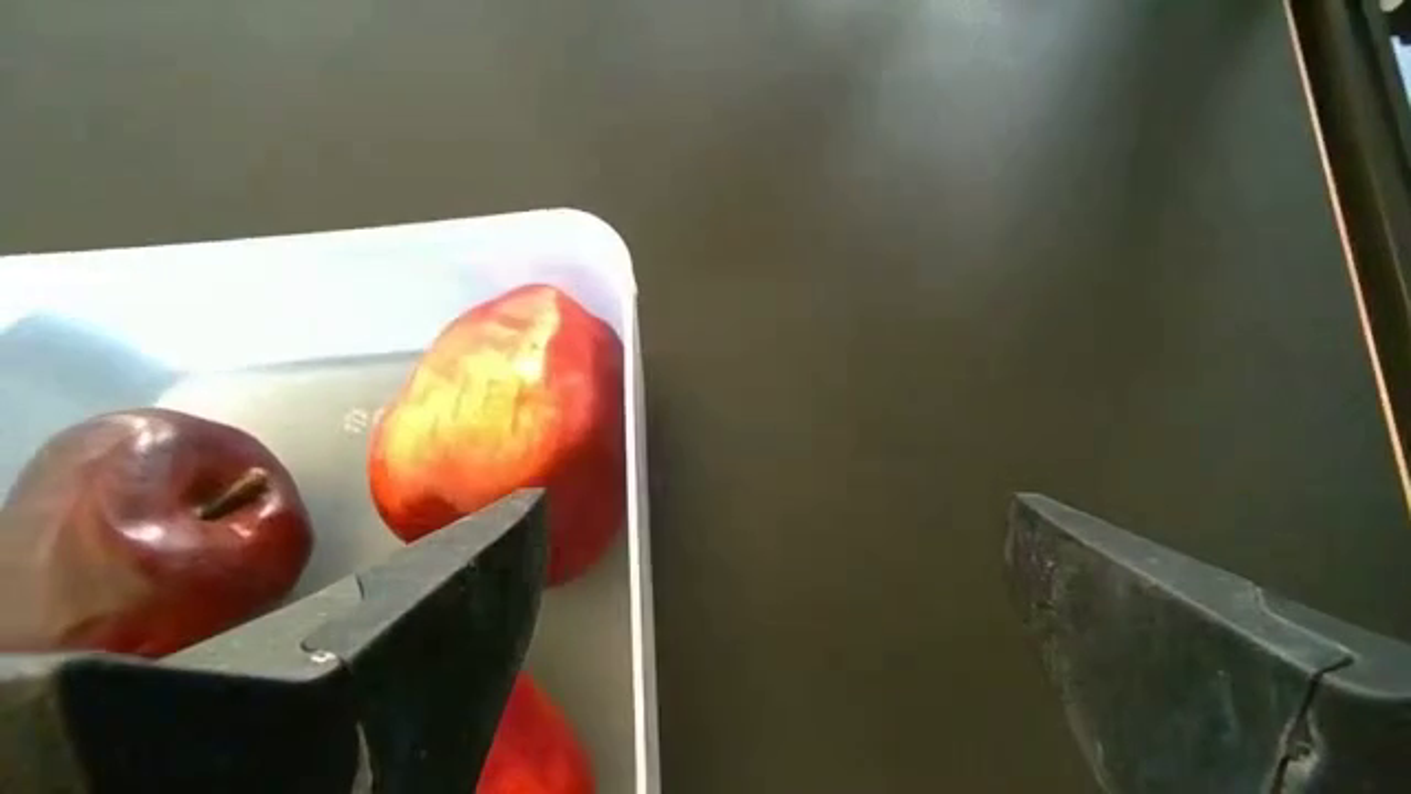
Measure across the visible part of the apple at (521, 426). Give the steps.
Physical size ≈ 5.6 cm
Opposite edges: (401, 390), (625, 457)
Size in the image = √((625 − 401)² + (457 − 390)²) = 234 px
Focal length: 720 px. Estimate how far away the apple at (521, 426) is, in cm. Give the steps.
Depth = focal length × physical size ÷ size in the image = 720 × 5.6 ÷ 234 = 17.2 cm
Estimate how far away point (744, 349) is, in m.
0.23
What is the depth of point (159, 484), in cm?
16.9
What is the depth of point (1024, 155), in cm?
24.2
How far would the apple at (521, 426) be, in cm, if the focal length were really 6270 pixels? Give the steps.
Depth = focal length × physical size ÷ size in the image = 6270 × 5.6 ÷ 234 = 150.1 cm
